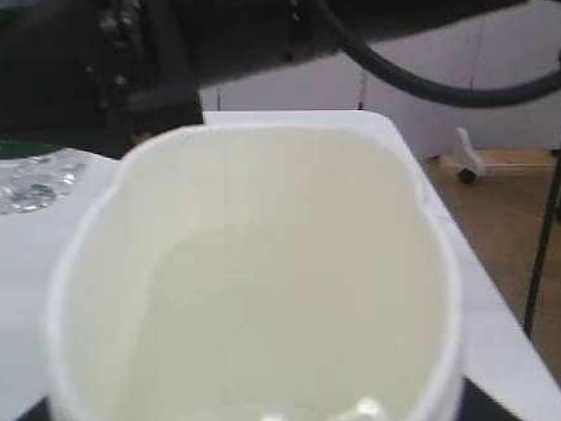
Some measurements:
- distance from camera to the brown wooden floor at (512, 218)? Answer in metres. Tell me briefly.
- The depth is 1.827 m.
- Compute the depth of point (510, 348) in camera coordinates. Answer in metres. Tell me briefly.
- 0.293 m.
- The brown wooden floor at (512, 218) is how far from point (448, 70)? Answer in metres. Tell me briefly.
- Around 0.471 m, point to point.
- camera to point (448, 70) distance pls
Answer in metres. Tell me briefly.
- 1.848 m, roughly.
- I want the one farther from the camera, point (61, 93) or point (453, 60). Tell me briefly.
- Point (453, 60), I'd say.
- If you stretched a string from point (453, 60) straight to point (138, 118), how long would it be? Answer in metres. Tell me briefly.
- Roughly 1.775 m.
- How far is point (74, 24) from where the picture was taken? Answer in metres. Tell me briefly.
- The depth is 0.185 m.
